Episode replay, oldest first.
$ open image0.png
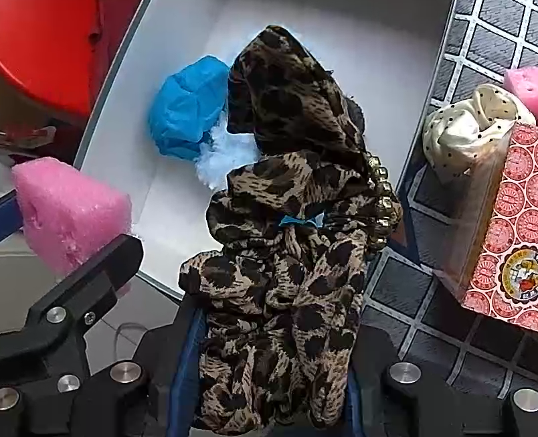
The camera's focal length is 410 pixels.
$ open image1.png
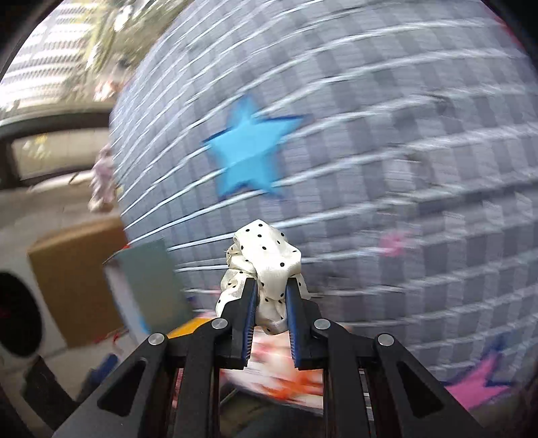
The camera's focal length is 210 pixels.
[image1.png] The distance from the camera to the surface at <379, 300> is 18cm.
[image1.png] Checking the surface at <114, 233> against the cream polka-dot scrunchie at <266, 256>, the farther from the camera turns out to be the surface at <114, 233>.
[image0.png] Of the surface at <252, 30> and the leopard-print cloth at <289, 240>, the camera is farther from the surface at <252, 30>.
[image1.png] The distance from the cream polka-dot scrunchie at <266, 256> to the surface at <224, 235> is 16cm.
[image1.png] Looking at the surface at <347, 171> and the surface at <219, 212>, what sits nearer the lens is the surface at <347, 171>.
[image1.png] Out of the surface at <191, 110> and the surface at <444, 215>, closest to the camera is the surface at <444, 215>.
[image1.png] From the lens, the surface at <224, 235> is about 26cm away.
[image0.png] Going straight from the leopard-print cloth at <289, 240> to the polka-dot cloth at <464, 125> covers 18cm.
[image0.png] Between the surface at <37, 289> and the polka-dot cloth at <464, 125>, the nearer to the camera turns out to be the polka-dot cloth at <464, 125>.
